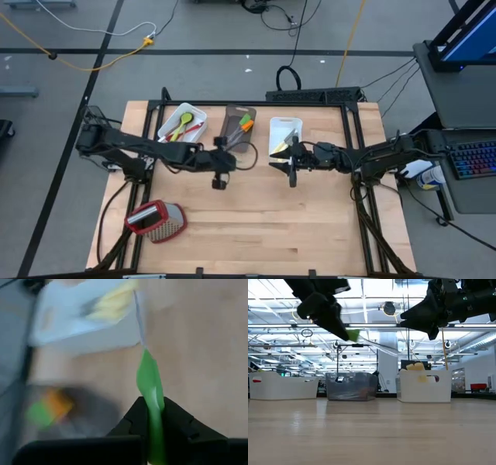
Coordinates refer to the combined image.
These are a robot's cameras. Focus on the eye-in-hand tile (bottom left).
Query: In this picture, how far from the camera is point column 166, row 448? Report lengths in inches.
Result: 3.0 in.
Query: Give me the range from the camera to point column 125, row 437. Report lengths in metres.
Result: 0.039 m.
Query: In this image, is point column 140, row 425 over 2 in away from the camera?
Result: Yes.
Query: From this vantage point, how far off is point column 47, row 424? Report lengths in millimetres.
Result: 316 mm.
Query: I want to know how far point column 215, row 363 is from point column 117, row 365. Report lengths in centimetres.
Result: 15.9 cm.
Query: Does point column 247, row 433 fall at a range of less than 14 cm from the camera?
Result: No.
